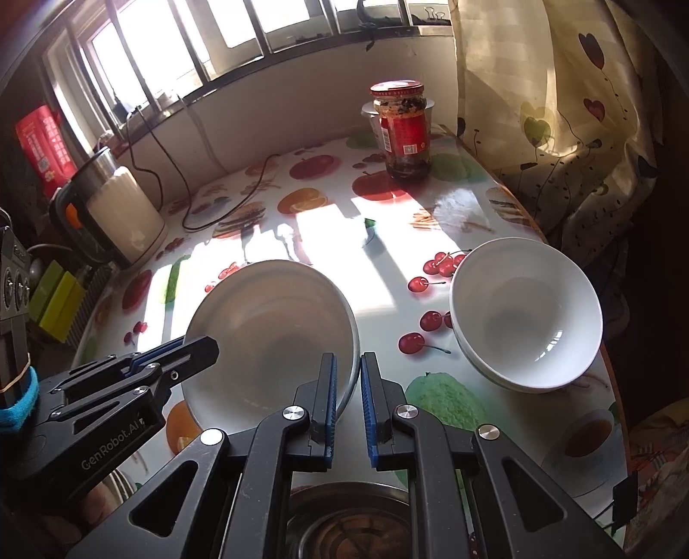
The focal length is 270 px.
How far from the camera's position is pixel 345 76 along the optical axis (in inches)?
15.36

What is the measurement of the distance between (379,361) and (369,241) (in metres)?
0.136

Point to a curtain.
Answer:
[560, 107]

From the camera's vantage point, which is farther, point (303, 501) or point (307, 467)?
point (303, 501)

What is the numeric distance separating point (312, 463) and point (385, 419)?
26mm

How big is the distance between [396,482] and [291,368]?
10.9 cm

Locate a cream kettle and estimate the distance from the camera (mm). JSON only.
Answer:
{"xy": [123, 215], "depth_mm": 340}

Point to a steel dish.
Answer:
(349, 529)

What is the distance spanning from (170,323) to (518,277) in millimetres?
376

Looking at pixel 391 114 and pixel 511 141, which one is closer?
pixel 391 114

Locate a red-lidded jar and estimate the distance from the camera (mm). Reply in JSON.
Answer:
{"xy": [405, 129], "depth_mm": 271}

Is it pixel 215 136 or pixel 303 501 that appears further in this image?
pixel 215 136

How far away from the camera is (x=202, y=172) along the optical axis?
1.697 feet

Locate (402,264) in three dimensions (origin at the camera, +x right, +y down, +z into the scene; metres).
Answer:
(0.057, -0.028, 0.253)

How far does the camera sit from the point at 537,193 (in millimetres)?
340

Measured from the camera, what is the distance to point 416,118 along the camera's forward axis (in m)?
0.260

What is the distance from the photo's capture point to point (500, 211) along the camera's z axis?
10.28 inches

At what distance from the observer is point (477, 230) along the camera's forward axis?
254mm

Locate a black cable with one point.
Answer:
(225, 215)

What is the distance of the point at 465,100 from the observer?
34.7cm

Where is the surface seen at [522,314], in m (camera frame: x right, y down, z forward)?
(0.135, 0.017, 0.168)

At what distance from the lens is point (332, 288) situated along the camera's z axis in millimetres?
140

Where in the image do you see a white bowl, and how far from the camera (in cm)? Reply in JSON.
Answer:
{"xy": [526, 314], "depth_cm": 16.6}
